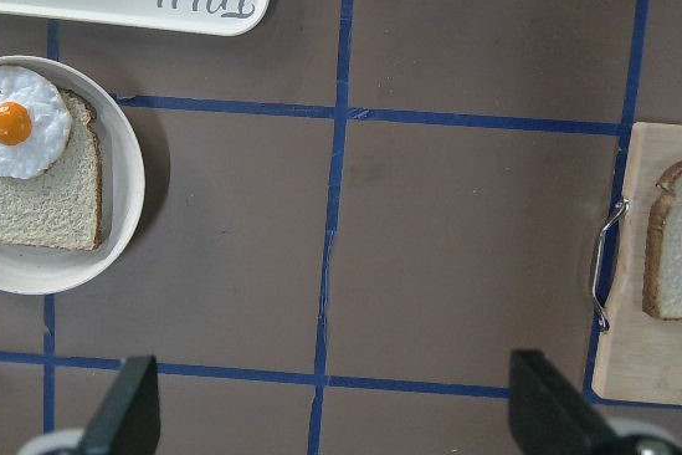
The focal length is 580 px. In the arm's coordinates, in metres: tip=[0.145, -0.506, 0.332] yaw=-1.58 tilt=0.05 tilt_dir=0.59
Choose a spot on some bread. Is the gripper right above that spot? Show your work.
Bread: pixel (663, 236)
Going straight down, the gripper lands at: (314, 198)
Gap right in the picture ~ 0.277 m
Gap up in the picture ~ -0.033 m
Picture right, in the arm's axes = (cos(yaw), sin(yaw)) = (cos(-1.58), sin(-1.58)) = (-0.009, -1.000)
Picture up, in the arm's axes = (-sin(yaw), cos(yaw)) = (1.000, -0.009)
Move = gap right * picture right + gap up * picture up = 0.277 * (-0.009, -1.000) + (-0.033) * (1.000, -0.009) = (-0.035, -0.277) m
New position = tip + move = (0.145, -0.506) + (-0.035, -0.277) = (0.110, -0.783) m
Length of the move = sqrt((-0.035)**2 + (-0.277)**2) = 0.279 m
Lined up (within 0.02 m)? 0.279 >= 0.02, so no
